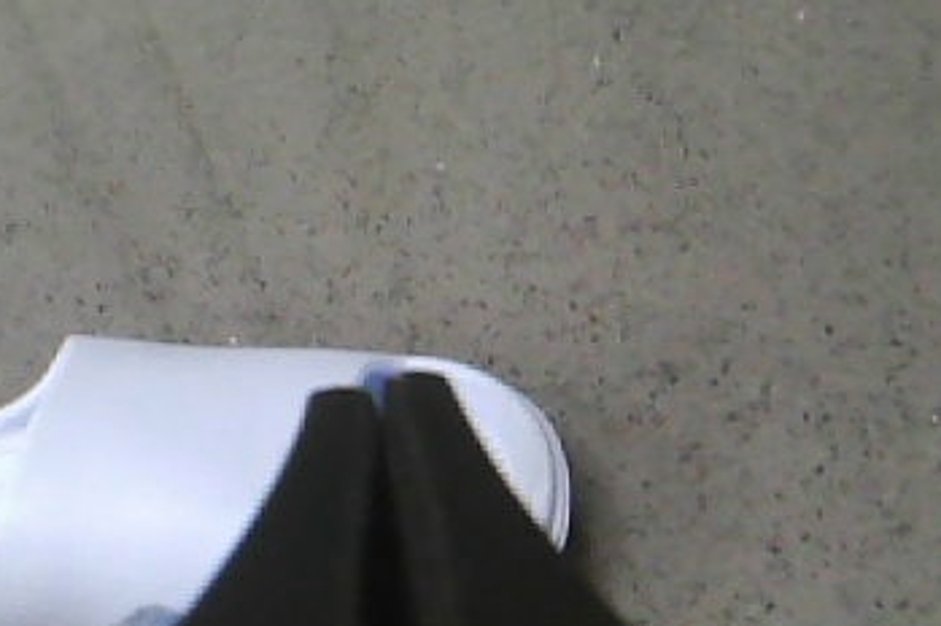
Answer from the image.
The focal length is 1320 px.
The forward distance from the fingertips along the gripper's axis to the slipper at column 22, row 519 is 142 millimetres.
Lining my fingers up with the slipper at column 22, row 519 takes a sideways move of 77 millimetres left.
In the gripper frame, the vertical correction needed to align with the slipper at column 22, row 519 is 111 millimetres down.
